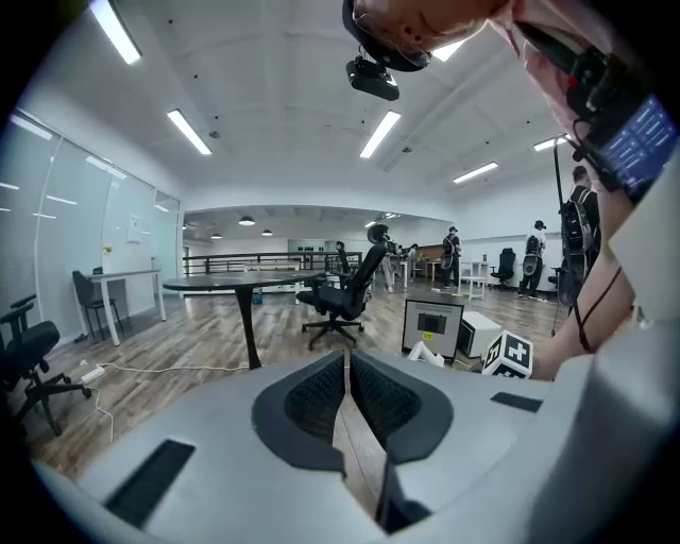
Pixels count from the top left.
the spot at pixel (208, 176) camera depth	2.85 meters.
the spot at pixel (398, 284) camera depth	4.82 meters.
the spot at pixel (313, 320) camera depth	2.01 meters.
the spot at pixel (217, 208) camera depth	3.07 meters.
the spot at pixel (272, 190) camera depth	3.34 meters.
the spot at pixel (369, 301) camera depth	2.96 meters.
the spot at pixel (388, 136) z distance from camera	2.83 meters.
